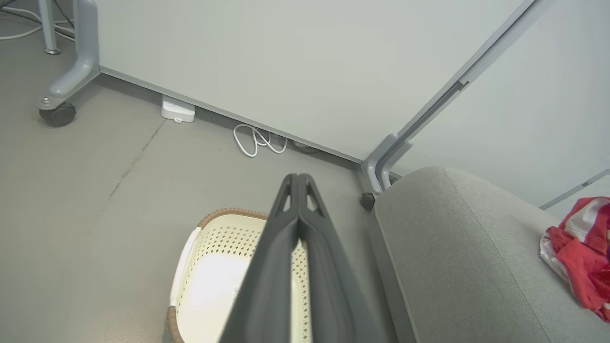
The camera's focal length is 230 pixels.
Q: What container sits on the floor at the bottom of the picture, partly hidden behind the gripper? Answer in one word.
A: Basket
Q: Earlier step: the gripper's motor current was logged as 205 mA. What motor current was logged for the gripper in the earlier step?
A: The logged motor current was 205 mA.
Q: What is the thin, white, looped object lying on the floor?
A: A white cable
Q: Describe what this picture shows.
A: A gripper points down over a grey floor with a pale perforated basket, beside a grey upholstered seat with red and white fabric on it and in front of a white panel on wheeled legs.
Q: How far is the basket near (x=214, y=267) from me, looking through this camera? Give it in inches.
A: approx. 19 in
